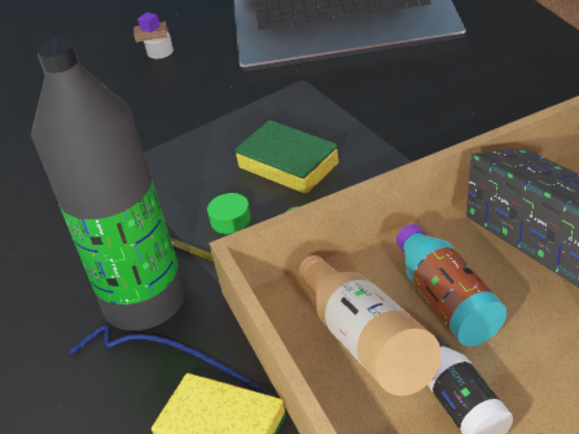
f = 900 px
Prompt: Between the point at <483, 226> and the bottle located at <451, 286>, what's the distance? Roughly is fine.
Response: Approx. 12 centimeters

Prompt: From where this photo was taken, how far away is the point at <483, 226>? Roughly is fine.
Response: Approx. 94 centimeters

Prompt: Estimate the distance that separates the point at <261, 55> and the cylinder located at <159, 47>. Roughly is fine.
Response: Approx. 15 centimeters

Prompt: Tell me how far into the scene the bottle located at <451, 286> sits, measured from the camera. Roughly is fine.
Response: Approx. 85 centimeters

